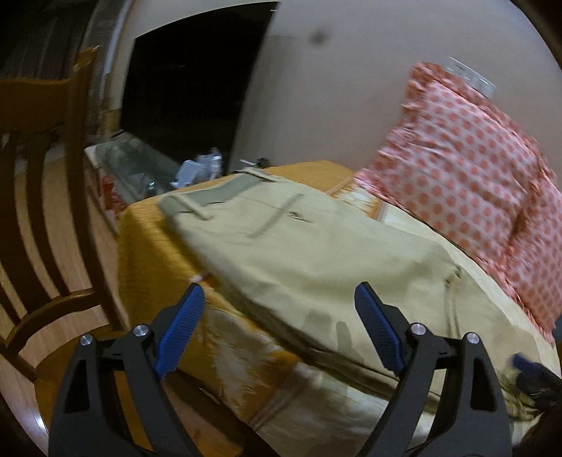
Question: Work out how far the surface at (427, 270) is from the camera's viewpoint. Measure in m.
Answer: 0.231 meters.

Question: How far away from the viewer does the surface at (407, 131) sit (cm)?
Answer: 47.1 centimeters or so.

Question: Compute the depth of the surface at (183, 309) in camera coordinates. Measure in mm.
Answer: Depth: 86 millimeters.

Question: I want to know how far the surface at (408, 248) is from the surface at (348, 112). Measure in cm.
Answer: It's about 52.0 centimeters.

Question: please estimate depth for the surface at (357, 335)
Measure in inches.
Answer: About 4.8 inches.

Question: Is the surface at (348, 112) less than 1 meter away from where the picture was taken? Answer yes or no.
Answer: yes

